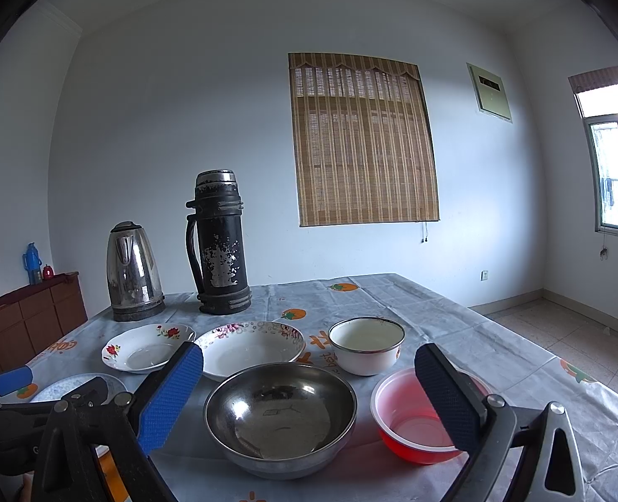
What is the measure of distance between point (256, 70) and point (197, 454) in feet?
7.55

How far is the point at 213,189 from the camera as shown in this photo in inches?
21.29

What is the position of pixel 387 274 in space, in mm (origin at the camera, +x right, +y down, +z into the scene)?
(267, 78, 839)

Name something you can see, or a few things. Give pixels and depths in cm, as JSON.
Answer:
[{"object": "table", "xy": [389, 300], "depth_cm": 59.4}, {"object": "translucent red plastic bowl", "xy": [414, 421], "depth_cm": 20.2}, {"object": "round stainless-steel bowl", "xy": [280, 417], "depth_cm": 19.4}]

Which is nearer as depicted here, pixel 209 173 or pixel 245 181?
pixel 209 173

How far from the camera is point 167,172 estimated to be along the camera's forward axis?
1.73 metres

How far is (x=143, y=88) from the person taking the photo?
1593 mm

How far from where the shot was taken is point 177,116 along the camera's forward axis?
1.68m

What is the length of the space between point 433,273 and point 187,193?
213.5 cm

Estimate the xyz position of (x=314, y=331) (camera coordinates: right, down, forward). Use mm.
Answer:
(10, 147, 453)

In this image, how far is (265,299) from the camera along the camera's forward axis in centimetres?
66.8

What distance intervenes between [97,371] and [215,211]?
0.41 meters

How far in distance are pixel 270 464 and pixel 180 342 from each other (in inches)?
13.41

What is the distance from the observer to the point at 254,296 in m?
0.69

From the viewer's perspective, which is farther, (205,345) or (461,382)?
(205,345)

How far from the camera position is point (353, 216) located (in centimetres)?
196.4

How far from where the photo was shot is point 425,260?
204.5 cm

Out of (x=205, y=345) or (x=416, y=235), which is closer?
(x=205, y=345)
